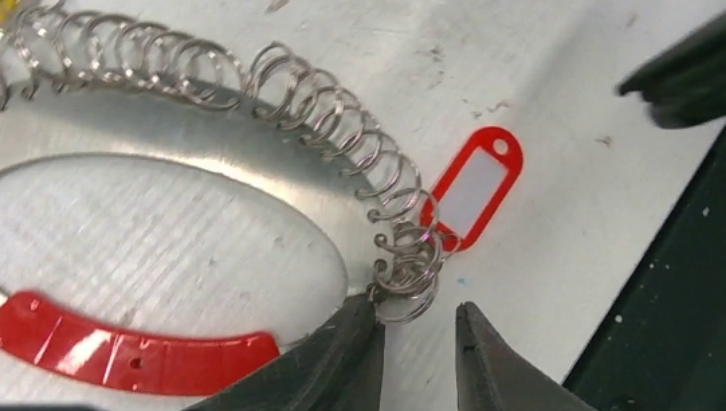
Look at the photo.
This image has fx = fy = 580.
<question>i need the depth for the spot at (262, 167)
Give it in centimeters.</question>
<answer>approx. 18.9 cm</answer>
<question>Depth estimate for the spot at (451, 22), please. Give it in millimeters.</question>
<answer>approx. 207 mm</answer>
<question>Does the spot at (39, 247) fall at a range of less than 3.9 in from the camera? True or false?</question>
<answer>false</answer>
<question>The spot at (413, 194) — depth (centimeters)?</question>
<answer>approx. 19.5 cm</answer>
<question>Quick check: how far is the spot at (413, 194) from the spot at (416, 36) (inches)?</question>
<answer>approx. 2.2 in</answer>
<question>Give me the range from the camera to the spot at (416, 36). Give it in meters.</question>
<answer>approx. 0.204 m</answer>
